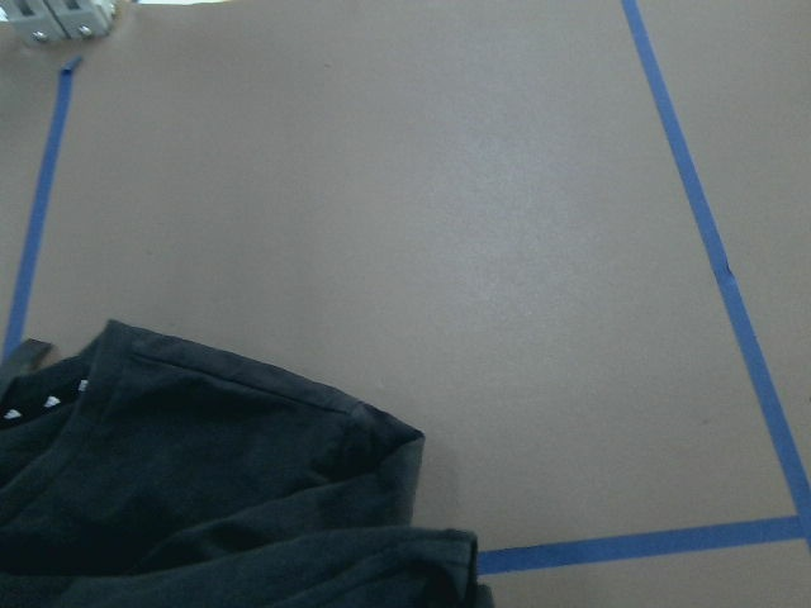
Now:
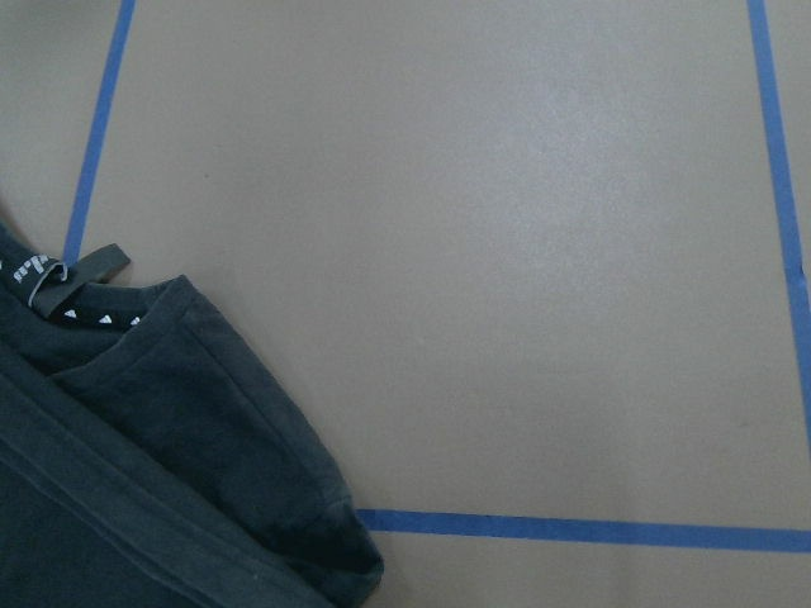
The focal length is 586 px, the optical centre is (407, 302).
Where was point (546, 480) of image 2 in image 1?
[525, 506]
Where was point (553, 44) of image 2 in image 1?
[470, 99]
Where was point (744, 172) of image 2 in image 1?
[661, 190]
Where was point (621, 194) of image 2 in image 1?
[553, 222]
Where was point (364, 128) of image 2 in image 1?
[302, 191]
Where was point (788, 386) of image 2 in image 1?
[739, 380]
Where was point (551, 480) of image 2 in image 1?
[530, 506]
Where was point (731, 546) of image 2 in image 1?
[717, 545]
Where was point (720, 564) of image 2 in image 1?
[709, 565]
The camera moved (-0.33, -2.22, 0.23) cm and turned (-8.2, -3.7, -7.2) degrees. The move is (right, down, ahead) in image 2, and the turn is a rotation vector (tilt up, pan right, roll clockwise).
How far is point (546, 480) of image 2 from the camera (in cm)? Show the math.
In image 1: (525, 506)
Lens distortion: small
Corrected for the turn = (525, 506) rotated by (8.2, 3.7, 7.2) degrees = (539, 433)
Parallax in y = 433 - 480 = -47 px
Pixels from centre = 433 - 302 = 131 px
Depth = (focal length * move down - pixels from centre * move ahead) / parallax = (586 * (-2.22) - 131 * 0.23) / (-47) = (-1300.92 - 30.13) / (-47) = -1331.05 / (-47) = 28.3 cm
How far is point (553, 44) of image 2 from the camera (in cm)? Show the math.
In image 1: (470, 99)
Lens distortion: small
Corrected for the turn = (470, 99) rotated by (8.2, 3.7, 7.2) degrees = (546, 10)
Parallax in y = 10 - 44 = -34 px
Pixels from centre = 10 - 302 = -292 px
Depth = (focal length * move down - pixels from centre * move ahead) / parallax = (586 * (-2.22) - (-292) * 0.23) / (-34) = (-1300.92 - (-67.16)) / (-34) = -1233.76 / (-34) = 36.3 cm
